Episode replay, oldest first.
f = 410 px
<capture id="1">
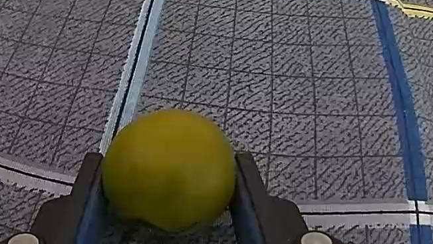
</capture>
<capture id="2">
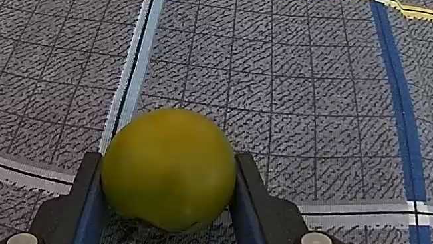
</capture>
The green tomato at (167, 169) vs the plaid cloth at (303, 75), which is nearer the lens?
The green tomato is nearer the lens.
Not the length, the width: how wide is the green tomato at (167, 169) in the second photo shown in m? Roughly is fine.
That'd be about 0.03 m.
